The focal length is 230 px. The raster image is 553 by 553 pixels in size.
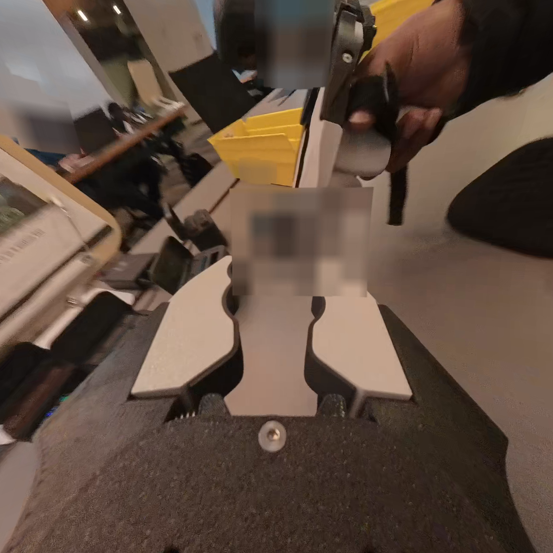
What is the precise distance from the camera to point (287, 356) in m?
0.22

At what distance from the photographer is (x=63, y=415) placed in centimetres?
5.5

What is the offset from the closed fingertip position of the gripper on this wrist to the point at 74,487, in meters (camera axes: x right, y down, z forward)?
(-0.038, 0.050, -0.099)

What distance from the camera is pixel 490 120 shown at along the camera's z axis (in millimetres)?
363

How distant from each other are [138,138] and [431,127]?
192.6 centimetres

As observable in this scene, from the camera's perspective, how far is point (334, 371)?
6.7 cm

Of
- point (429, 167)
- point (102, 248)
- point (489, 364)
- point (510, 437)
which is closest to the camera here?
point (510, 437)

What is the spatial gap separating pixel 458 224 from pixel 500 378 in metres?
0.15

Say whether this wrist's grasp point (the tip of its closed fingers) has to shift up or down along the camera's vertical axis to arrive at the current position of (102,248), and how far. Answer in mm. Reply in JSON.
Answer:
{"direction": "up", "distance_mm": 29}

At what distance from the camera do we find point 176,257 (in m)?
0.29

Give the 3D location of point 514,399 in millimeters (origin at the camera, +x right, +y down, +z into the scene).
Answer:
(150, 77, 147)

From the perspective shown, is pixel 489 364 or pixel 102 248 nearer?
pixel 489 364

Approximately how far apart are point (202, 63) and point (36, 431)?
1532 millimetres

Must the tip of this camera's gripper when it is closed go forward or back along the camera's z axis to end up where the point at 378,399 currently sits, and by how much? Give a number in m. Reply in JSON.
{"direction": "back", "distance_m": 0.083}

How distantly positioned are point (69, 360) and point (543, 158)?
0.53m

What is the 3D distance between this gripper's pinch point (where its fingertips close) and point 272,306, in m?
0.14

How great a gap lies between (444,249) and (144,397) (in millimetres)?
280

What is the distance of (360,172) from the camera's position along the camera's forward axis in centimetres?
15.8

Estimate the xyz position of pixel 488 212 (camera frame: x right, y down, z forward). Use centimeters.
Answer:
(20.7, -6.3, 22.6)

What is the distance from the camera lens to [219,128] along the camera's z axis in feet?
3.79

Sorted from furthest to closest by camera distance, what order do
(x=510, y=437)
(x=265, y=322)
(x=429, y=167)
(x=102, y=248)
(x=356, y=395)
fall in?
(x=429, y=167) > (x=102, y=248) > (x=265, y=322) > (x=510, y=437) > (x=356, y=395)

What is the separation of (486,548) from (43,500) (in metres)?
0.08

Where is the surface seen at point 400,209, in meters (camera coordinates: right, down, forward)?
(0.126, -0.068, 0.236)

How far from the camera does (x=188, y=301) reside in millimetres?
92

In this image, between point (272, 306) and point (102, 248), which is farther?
point (102, 248)

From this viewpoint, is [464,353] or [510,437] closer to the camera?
[510,437]

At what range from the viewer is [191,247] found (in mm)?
441
